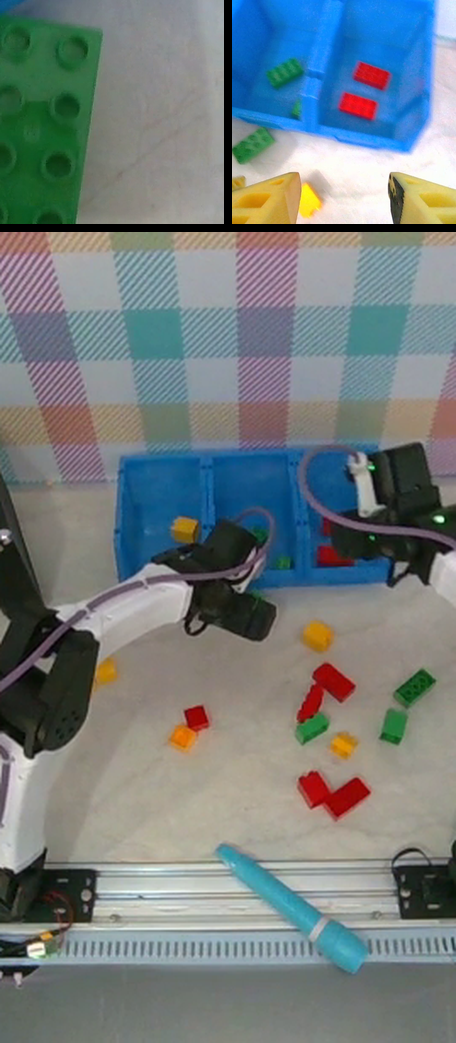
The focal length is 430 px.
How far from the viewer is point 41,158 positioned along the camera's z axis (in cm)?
11.8

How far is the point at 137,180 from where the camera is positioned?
143 millimetres

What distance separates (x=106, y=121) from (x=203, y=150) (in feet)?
0.110

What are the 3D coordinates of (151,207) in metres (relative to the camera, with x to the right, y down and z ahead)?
(0.012, 0.031, 0.143)

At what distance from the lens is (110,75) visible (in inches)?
5.64

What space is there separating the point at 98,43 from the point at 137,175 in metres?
0.046

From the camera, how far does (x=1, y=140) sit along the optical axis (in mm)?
114

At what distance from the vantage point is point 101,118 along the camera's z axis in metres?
0.142

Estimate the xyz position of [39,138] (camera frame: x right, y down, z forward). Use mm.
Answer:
(-20, 7, 118)

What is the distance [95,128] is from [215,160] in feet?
0.135

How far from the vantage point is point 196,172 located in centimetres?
14.7

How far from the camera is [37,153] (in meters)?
0.118

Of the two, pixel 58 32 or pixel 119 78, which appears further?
pixel 119 78

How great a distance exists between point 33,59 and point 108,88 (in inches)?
1.26

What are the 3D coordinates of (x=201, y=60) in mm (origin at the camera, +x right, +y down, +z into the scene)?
(29, -17, 150)

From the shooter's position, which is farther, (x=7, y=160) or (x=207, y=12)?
(x=207, y=12)

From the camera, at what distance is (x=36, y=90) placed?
4.69 inches

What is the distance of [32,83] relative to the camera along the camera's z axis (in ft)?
0.390

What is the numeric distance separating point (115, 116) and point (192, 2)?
0.046m

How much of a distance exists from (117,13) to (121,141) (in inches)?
1.66

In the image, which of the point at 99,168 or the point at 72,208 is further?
the point at 99,168
